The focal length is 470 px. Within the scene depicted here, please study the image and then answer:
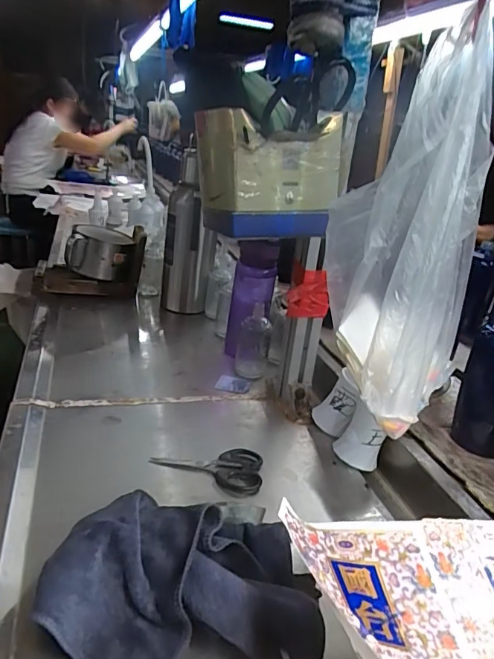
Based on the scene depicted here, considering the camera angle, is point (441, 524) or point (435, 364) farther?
point (435, 364)

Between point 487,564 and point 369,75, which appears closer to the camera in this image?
point 487,564

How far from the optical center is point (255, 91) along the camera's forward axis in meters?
0.494

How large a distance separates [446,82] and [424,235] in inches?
4.64

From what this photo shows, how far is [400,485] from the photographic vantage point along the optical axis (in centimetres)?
62.1

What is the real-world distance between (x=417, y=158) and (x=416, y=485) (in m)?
0.423

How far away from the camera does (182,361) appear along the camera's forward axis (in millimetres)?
809

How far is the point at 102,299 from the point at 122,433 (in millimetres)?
467

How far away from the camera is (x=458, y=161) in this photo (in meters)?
0.354

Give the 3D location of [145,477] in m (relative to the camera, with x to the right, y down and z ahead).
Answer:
(-0.120, 0.174, 0.555)

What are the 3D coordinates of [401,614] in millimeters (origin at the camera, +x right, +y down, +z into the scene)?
(114, 210, 348)

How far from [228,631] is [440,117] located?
41.8cm

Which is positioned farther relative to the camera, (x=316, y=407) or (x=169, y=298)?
(x=169, y=298)

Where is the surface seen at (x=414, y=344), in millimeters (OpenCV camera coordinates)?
(130, 12, 366)

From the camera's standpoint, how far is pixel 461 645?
1.120ft

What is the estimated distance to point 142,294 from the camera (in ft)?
3.578

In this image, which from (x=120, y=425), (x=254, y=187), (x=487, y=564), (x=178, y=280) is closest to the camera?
(x=487, y=564)

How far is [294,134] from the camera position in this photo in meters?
0.522

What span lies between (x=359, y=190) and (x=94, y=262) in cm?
73.3

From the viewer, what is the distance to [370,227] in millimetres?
389

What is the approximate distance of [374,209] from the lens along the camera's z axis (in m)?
0.387

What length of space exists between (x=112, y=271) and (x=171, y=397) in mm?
438

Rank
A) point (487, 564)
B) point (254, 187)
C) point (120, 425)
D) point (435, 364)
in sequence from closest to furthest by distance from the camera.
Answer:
point (487, 564) → point (435, 364) → point (254, 187) → point (120, 425)
